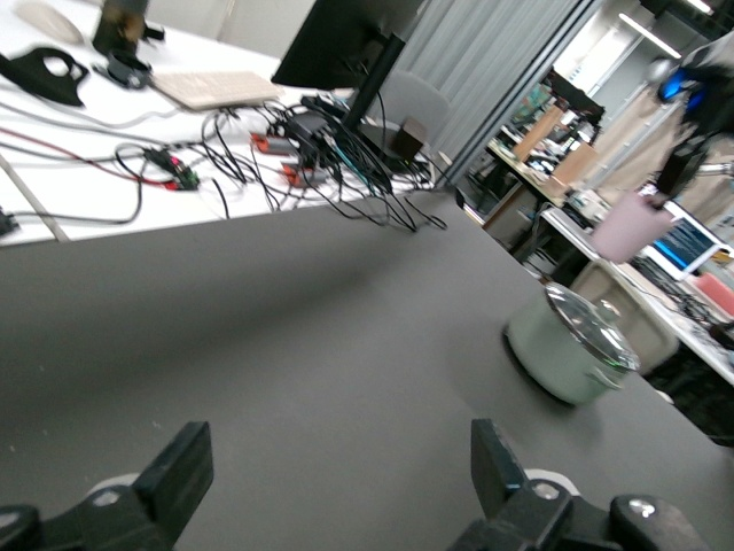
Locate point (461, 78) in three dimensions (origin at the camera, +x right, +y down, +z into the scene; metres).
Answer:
(0.494, -1.096, 2.403)

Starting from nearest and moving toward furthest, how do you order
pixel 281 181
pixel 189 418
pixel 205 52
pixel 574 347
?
pixel 189 418
pixel 574 347
pixel 281 181
pixel 205 52

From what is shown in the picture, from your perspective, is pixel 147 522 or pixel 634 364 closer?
pixel 147 522

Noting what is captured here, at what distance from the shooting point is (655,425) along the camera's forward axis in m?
1.11

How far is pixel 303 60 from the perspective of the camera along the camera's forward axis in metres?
0.86

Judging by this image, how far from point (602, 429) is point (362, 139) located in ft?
3.16

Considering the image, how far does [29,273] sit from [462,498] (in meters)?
0.57

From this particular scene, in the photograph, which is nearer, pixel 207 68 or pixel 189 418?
pixel 189 418

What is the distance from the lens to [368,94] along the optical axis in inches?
41.79

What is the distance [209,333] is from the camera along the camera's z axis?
0.53 meters

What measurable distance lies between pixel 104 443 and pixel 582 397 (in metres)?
0.82

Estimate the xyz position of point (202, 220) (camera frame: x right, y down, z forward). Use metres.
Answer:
(-0.259, -0.091, 0.681)

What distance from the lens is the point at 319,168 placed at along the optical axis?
101.2 centimetres

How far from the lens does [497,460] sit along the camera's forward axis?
120 mm

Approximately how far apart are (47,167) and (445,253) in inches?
32.56

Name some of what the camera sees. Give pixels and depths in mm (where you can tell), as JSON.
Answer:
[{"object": "pot", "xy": [565, 350], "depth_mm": 842}, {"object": "cup", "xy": [631, 224]}]

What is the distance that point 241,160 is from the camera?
87.8 cm

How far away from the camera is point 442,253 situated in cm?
111.2
